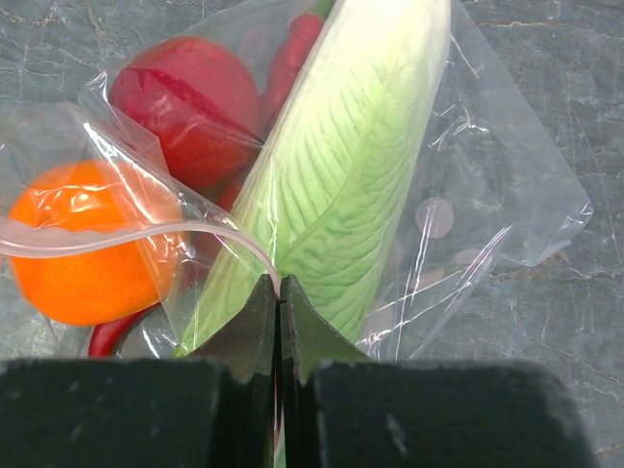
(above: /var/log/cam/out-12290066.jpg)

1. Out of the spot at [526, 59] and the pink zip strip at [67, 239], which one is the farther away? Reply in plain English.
The spot at [526, 59], it's more distant.
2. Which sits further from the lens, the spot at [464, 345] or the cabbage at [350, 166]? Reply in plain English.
The spot at [464, 345].
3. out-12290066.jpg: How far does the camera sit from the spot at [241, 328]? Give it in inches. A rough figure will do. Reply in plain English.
The spot at [241, 328] sits about 4 in away.
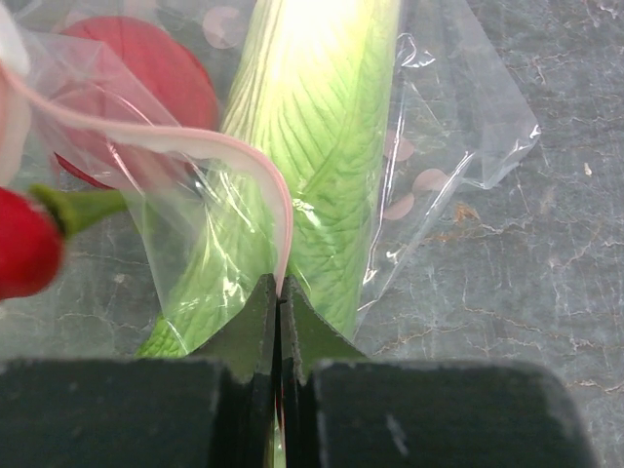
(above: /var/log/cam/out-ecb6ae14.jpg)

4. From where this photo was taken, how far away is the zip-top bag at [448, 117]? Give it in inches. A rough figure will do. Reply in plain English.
12 in from the camera.
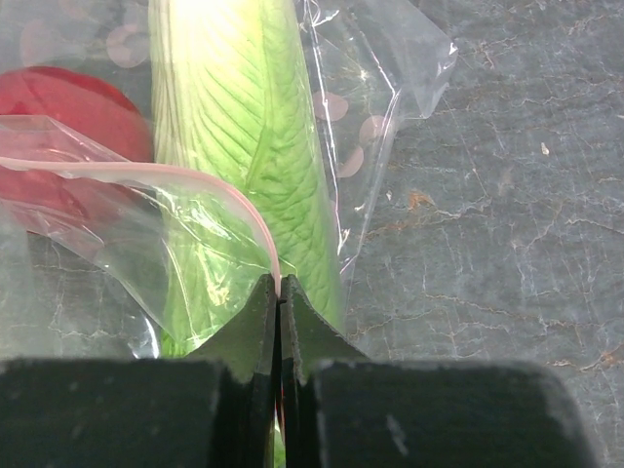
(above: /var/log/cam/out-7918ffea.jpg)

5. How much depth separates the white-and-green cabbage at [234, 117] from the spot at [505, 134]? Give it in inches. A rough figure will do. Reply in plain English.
Roughly 6 in farther from the camera.
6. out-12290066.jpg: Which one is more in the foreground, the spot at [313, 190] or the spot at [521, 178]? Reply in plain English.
The spot at [313, 190] is nearer.
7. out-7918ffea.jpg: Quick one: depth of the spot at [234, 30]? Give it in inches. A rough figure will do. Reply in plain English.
It's roughly 7 in from the lens.
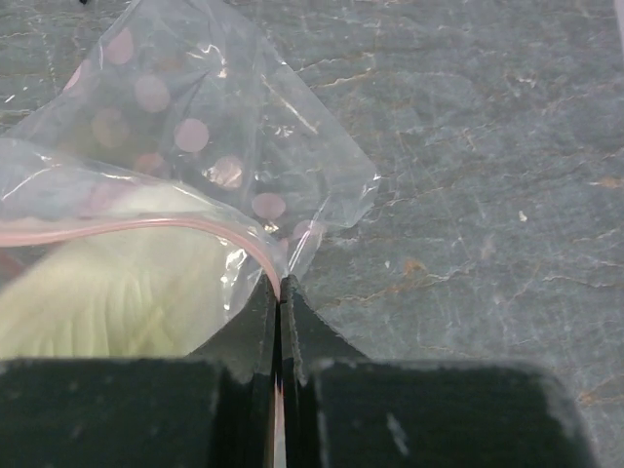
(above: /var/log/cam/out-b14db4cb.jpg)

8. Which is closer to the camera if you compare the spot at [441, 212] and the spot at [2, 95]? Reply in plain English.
The nearer one is the spot at [2, 95].
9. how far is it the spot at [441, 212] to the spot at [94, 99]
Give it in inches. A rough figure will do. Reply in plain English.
About 11 in apart.
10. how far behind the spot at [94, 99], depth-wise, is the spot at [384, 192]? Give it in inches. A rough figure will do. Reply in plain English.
Just about 2 in.
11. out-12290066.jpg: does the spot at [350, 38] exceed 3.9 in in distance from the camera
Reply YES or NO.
YES
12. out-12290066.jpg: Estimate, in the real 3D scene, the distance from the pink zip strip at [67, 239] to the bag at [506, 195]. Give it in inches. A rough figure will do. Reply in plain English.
Approximately 11 in.
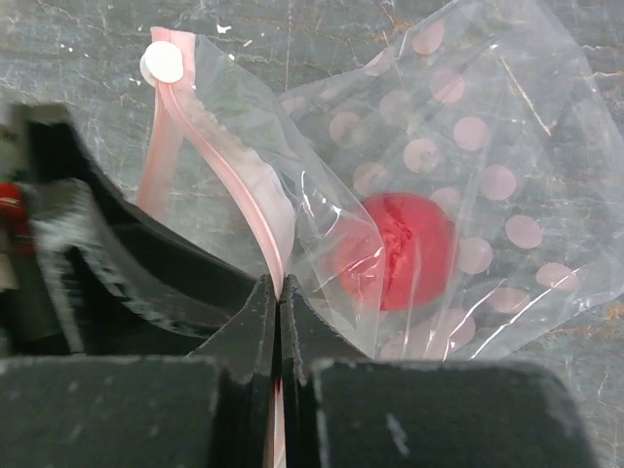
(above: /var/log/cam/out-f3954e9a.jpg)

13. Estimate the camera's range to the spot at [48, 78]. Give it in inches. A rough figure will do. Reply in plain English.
Somewhere near 12 in.
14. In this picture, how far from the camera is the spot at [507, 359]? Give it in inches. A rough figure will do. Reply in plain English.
It's 12 in away.
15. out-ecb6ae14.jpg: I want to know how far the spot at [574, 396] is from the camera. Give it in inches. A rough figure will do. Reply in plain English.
I'd estimate 12 in.
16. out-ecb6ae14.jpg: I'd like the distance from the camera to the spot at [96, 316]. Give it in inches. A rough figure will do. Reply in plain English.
8 in from the camera.
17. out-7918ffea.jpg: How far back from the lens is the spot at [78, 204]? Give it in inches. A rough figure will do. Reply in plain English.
Approximately 8 in.
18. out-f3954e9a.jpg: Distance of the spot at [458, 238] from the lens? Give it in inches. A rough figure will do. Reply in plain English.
Estimated at 12 in.
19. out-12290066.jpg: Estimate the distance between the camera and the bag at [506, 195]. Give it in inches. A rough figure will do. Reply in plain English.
Close to 12 in.
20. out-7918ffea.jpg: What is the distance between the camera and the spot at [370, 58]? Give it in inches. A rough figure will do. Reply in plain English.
The camera is 12 in from the spot at [370, 58].
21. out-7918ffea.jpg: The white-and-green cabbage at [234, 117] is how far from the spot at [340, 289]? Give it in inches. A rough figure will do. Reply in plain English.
Close to 5 in.
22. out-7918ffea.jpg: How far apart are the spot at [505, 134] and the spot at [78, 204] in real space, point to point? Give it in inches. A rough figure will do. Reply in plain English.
roughly 11 in
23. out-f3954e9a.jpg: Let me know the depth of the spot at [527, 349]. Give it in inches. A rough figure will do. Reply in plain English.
The depth is 12 in.
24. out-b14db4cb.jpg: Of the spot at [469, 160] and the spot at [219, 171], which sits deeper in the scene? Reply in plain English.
The spot at [469, 160] is farther.
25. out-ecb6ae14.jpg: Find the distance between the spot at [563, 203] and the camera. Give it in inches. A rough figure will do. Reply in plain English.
Close to 13 in.
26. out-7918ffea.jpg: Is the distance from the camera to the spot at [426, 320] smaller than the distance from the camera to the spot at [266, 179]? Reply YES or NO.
NO
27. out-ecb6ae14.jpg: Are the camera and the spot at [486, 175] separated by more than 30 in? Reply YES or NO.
NO
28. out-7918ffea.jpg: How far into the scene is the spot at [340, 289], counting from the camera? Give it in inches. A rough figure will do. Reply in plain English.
Estimated at 10 in.
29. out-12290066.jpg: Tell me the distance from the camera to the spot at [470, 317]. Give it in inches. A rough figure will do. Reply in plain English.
Around 11 in.
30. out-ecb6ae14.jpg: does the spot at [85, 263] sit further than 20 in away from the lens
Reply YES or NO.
NO
